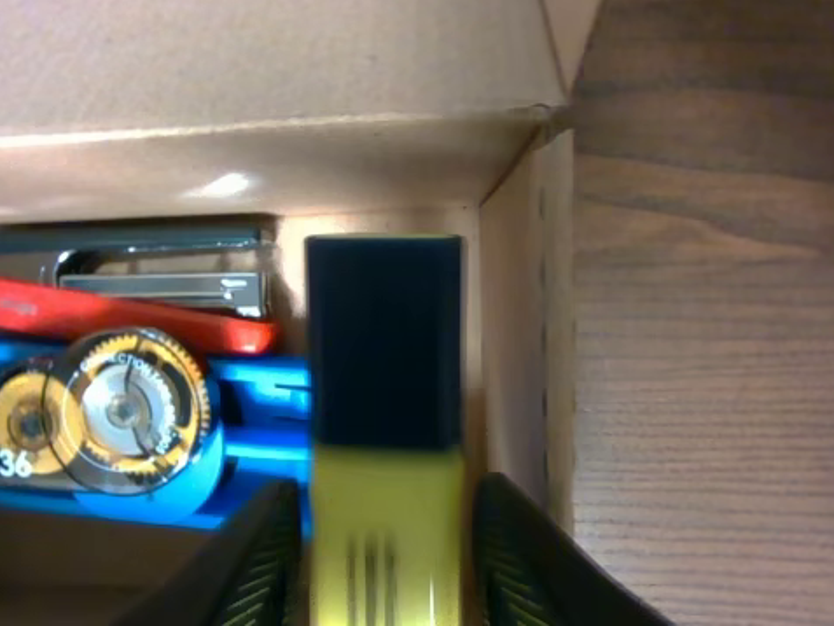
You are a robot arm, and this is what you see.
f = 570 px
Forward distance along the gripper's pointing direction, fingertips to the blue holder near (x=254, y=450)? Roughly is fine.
6cm.
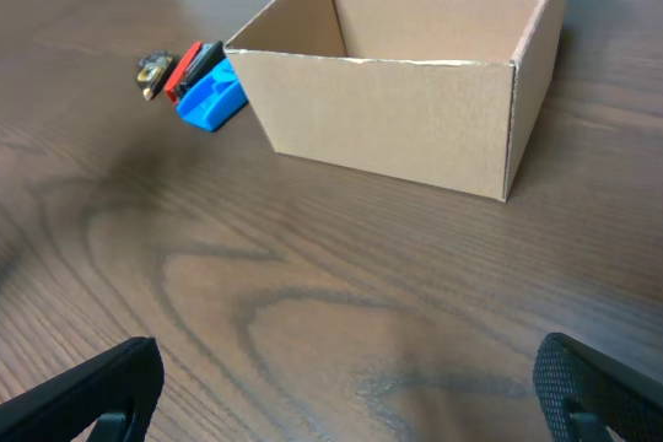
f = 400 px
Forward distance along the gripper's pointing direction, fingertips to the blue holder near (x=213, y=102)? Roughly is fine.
33cm.
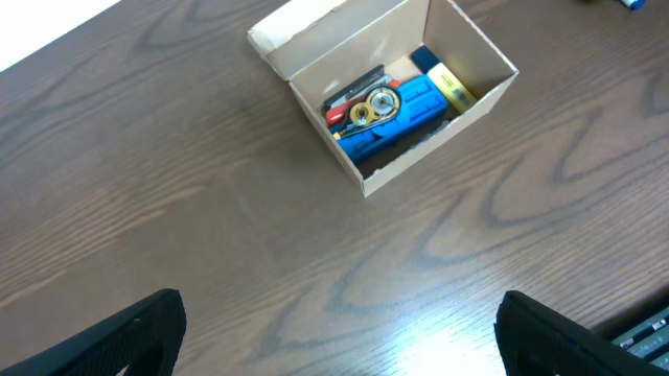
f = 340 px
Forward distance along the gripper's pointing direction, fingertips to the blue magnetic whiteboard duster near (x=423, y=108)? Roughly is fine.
34cm.
